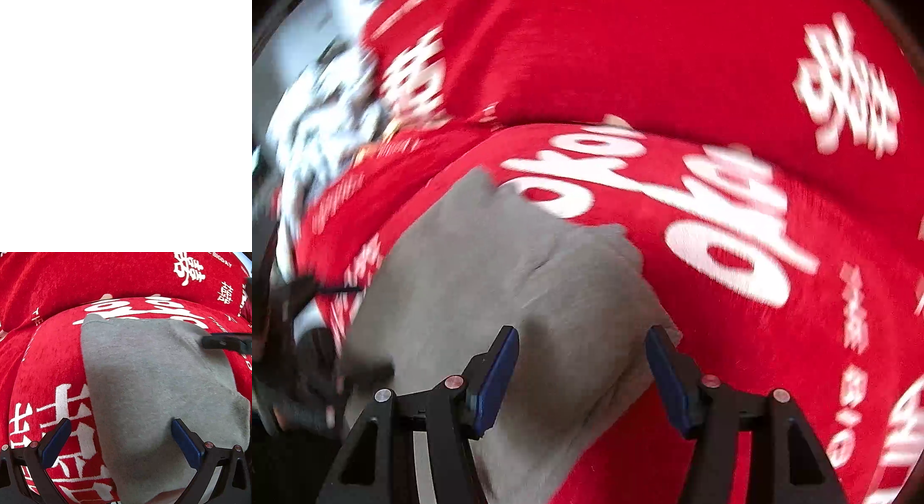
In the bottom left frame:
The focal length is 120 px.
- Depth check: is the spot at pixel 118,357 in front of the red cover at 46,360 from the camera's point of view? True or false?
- True.
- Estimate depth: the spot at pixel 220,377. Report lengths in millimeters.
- Approximately 126 mm.
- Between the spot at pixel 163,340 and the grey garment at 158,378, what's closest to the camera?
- The grey garment at 158,378.
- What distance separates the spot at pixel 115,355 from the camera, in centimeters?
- Approximately 13.4 cm.
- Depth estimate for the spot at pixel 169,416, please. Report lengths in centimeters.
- Approximately 10.2 cm.
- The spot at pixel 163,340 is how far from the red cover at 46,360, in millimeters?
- Approximately 210 mm.
